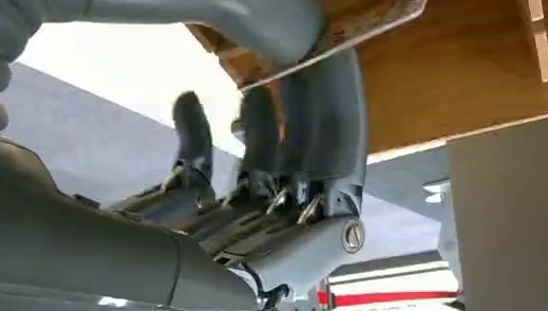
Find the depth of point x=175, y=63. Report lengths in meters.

about 0.38 meters

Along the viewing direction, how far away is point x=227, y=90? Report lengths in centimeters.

about 43 centimeters

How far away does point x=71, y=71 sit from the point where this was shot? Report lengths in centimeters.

about 38 centimeters

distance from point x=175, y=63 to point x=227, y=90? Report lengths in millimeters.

about 64 millimeters

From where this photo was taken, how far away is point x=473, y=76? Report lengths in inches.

about 6 inches

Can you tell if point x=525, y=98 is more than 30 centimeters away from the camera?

no

